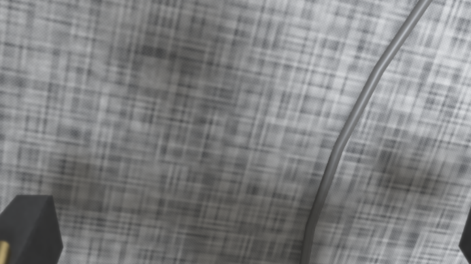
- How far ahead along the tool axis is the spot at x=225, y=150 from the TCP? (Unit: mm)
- 73 mm
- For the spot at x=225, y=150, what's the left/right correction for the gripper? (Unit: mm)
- left: 7 mm
